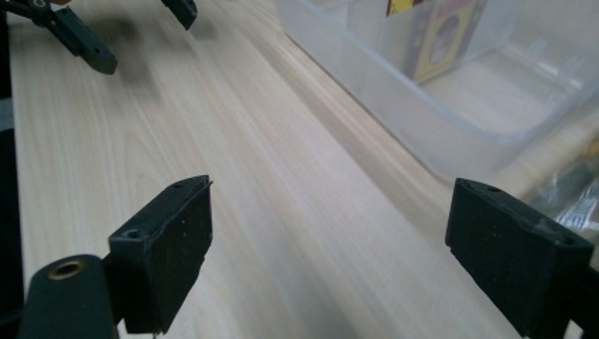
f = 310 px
what depth is the spot at (122, 78) at
Give it in millimeters. Reply in plain English.
Answer:
It's about 253 mm away.
what depth is the spot at (103, 100) at
Give it in millimeters. Reply in plain English.
Answer:
It's about 238 mm away.
what depth is the spot at (335, 113) at
Give it in millimeters. Reply in plain English.
Answer:
It's about 209 mm away.
what depth is the spot at (173, 276) at
Give it in millimeters. Reply in plain English.
Answer:
It's about 71 mm away.
what depth is the spot at (194, 146) at
Give it in millimeters. Reply in plain English.
Answer:
It's about 202 mm away.
